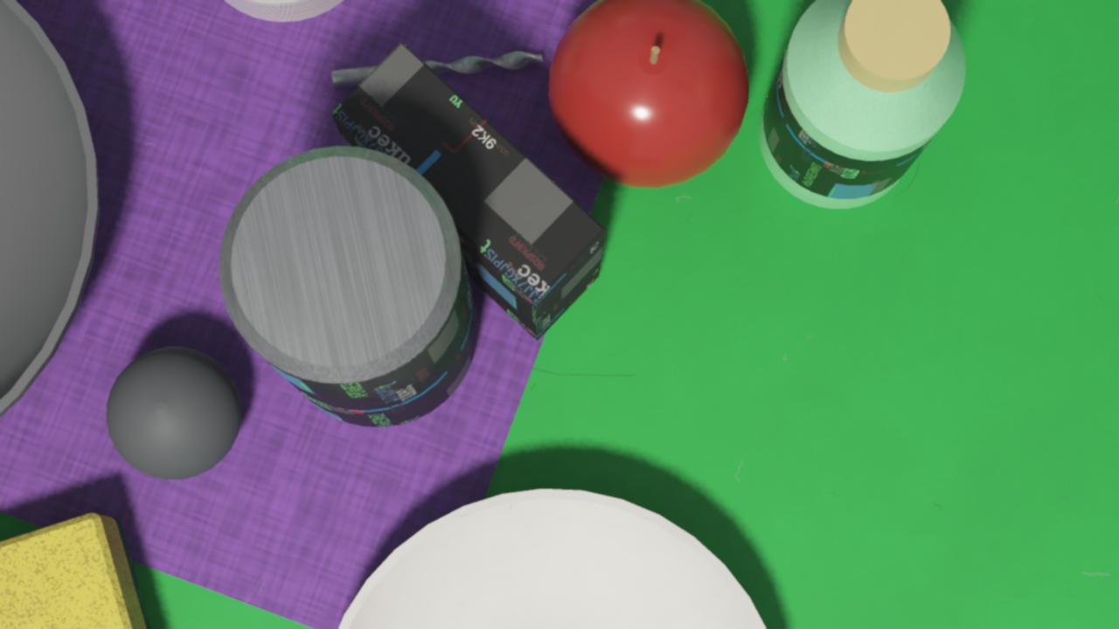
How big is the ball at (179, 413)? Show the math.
Physical size ≈ 4.1 cm
Endpoints: (107, 413), (240, 413)
Size in pixels = 240 - 107 = 133 px
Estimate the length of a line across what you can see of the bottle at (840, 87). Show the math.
Physical size ≈ 5.2 cm
Endpoints: (779, 63), (940, 128)
Size in pixels = √((940 - 779)² + (128 - 63)²) = 174 px
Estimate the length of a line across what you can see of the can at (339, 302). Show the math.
Physical size ≈ 6.5 cm
Endpoints: (277, 371), (438, 195)
Size in pixels = √((438 - 277)² + (371 - 195)²) = 239 px
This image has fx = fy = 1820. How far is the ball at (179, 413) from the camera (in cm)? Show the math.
Depth = focal length · physical size / size in pixels = 1820 · 4.1 / 133 = 56.1 cm
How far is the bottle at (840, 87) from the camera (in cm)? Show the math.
Depth = focal length · physical size / size in pixels = 1820 · 5.2 / 174 = 54.4 cm
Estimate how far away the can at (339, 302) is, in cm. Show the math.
Depth = focal length · physical size / size in pixels = 1820 · 6.5 / 239 = 49.5 cm
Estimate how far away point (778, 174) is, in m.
0.616
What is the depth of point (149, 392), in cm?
56.5
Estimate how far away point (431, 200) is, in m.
0.495
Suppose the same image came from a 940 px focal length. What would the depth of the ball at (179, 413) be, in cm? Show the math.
Depth = focal length · physical size / size in pixels = 940 · 4.1 / 133 = 29.0 cm
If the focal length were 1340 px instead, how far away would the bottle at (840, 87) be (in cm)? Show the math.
Depth = focal length · physical size / size in pixels = 1340 · 5.2 / 174 = 40.0 cm
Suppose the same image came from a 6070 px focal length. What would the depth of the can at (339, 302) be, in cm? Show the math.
Depth = focal length · physical size / size in pixels = 6070 · 6.5 / 239 = 165.1 cm
